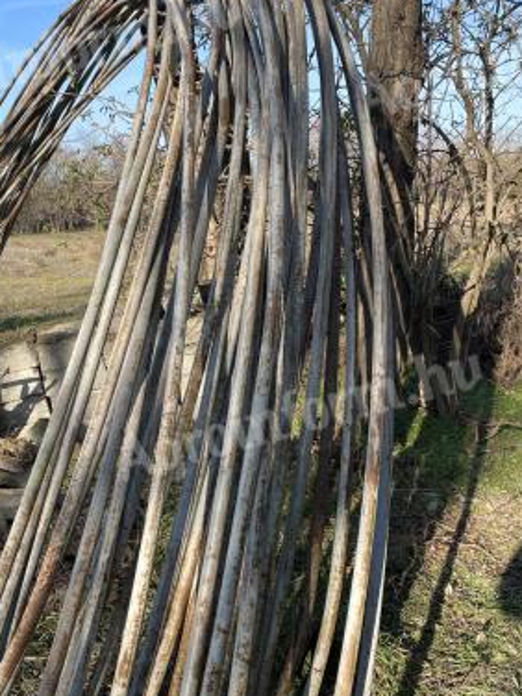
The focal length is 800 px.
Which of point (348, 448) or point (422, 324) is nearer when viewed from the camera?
point (348, 448)

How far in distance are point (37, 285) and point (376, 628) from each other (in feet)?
30.6

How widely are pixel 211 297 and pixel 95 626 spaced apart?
89cm

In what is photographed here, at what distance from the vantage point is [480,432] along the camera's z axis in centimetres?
458

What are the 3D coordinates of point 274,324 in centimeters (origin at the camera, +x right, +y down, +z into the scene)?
(3, -5, 196)

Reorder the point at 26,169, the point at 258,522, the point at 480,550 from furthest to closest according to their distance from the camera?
the point at 26,169, the point at 480,550, the point at 258,522

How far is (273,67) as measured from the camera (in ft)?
7.37

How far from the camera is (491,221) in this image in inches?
178

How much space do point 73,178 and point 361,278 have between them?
4.17 metres

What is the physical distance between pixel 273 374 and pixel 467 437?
2779 mm

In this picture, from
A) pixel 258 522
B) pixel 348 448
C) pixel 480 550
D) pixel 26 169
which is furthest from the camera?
pixel 26 169

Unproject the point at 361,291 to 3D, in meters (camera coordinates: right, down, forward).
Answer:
(0.36, -0.20, 2.90)

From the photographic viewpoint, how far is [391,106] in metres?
4.25

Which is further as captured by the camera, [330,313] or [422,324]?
[422,324]

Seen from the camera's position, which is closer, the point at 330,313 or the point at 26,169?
the point at 330,313

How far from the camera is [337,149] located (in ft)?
7.97

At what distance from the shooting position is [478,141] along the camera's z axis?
4.44 meters

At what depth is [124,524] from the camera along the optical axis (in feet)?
6.60

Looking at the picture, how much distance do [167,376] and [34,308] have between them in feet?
18.3

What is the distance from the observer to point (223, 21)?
245 centimetres

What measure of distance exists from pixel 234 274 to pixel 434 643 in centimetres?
163

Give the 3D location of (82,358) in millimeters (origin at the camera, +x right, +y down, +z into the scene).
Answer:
(-501, 29, 2215)

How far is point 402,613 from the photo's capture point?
3.08 meters
